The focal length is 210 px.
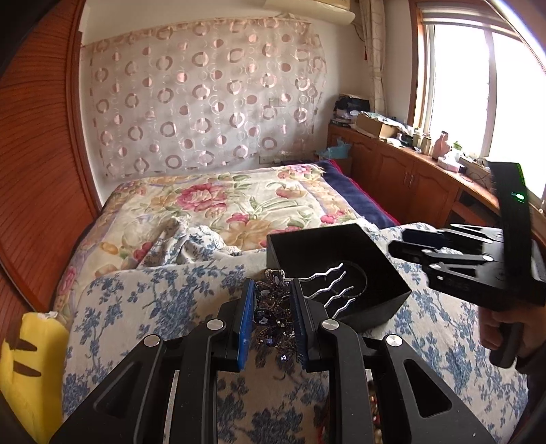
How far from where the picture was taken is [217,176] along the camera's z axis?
122.0cm

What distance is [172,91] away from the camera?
4.464 feet

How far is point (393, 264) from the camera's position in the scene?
28.8 centimetres

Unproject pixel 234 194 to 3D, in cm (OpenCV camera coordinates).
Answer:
(-19.9, -19.6, 106.0)

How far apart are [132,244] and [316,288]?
75.3 cm

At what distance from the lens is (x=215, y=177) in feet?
3.998

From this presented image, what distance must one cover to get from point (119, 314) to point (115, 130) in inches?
77.89

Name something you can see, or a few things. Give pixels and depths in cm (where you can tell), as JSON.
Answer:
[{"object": "black box", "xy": [382, 301]}, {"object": "floral quilt", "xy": [218, 202], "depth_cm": 99.7}, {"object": "jewelled hair comb", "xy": [273, 307], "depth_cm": 12.4}, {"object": "yellow plush toy", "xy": [30, 369]}]

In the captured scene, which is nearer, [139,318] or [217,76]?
[139,318]

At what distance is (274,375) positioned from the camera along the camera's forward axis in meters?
0.167

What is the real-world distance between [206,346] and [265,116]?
204.2cm

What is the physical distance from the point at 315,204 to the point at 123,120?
71.15 inches

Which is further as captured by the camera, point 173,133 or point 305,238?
point 173,133

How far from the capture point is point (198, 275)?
0.264m

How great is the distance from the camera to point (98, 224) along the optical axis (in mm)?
746

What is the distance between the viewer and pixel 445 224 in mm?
1009

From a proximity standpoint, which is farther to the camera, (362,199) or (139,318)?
(362,199)

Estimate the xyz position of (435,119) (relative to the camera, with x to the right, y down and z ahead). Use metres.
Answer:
(1.483, -1.033, 1.266)
